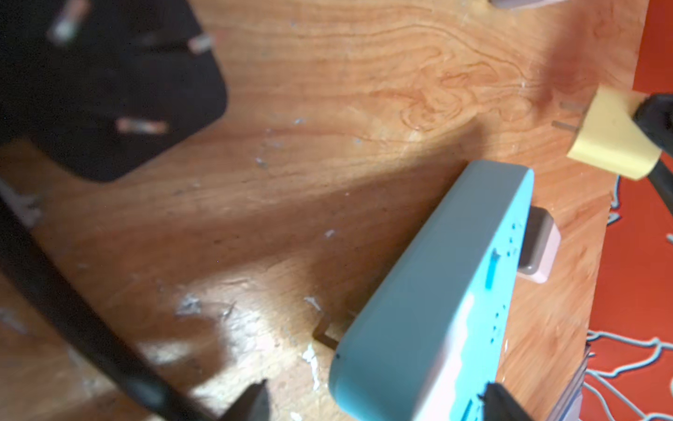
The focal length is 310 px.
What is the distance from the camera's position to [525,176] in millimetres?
142

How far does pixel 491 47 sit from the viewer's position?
157mm

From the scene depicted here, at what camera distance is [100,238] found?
0.260ft

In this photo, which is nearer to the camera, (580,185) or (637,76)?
(580,185)

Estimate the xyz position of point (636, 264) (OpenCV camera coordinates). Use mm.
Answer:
(477, 81, 445)

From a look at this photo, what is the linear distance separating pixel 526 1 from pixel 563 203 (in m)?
0.198

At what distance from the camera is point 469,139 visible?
16.1 cm

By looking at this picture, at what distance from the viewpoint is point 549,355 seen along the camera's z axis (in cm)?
34.3

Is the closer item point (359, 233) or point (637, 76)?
point (359, 233)

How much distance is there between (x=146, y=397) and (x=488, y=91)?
0.612ft

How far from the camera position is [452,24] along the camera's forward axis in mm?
136

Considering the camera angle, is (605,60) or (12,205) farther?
(605,60)

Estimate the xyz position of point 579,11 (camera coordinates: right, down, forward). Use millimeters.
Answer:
(178, -136, 215)

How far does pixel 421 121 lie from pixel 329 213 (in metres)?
0.058

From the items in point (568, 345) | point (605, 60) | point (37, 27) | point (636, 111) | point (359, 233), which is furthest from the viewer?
point (568, 345)

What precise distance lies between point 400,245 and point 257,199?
0.073 metres

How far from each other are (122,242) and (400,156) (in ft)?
0.324

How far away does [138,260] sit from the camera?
0.278 ft

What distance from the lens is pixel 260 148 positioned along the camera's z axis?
9.7 centimetres

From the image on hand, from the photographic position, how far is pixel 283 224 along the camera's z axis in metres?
0.106

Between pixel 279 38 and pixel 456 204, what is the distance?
0.309 ft

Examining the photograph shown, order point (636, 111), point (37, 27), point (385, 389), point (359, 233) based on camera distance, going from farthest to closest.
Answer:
point (636, 111), point (359, 233), point (385, 389), point (37, 27)

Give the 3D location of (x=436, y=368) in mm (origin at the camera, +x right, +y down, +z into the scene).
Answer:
(30, 44, 89)
